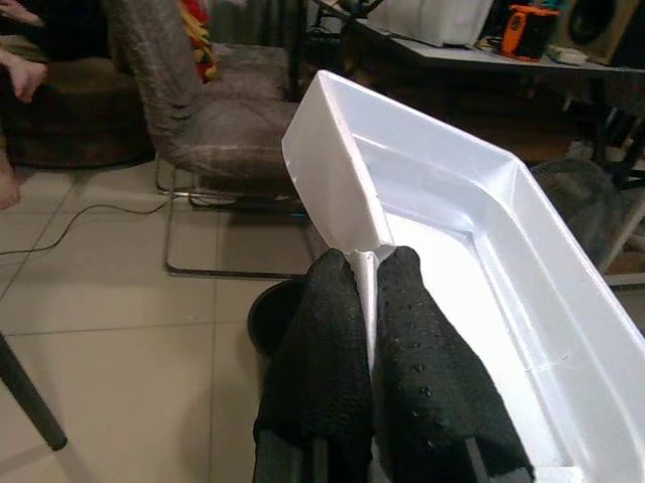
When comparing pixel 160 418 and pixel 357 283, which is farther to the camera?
pixel 160 418

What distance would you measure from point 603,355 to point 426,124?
10.6cm

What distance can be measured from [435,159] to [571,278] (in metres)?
0.072

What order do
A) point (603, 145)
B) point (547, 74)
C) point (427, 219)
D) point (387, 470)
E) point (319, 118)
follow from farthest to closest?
point (603, 145), point (547, 74), point (427, 219), point (319, 118), point (387, 470)

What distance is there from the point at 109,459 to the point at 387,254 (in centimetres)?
100.5

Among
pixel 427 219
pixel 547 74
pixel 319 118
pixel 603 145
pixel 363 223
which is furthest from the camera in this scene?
pixel 603 145

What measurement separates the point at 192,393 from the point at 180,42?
0.974 m

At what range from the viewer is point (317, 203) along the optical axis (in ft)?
0.412

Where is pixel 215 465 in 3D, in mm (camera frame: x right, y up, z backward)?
(-236, -478, -863)

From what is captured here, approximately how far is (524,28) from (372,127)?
82.7 centimetres

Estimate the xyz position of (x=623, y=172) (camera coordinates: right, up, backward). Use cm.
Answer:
(79.1, 18.5, -107.0)

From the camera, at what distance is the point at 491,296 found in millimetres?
180

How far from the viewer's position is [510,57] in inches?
32.65

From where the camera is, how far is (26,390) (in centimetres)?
71.9

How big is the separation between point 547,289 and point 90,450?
1.007m

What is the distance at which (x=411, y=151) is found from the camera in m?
0.171

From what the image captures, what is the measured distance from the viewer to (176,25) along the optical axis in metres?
1.157

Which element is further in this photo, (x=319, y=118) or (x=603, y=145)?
(x=603, y=145)

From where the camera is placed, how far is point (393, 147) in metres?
0.167

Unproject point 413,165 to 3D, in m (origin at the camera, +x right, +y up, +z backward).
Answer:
(0.038, 0.033, -0.176)

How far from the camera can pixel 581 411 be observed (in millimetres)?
141

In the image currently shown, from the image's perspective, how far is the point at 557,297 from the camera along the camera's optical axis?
0.529 ft
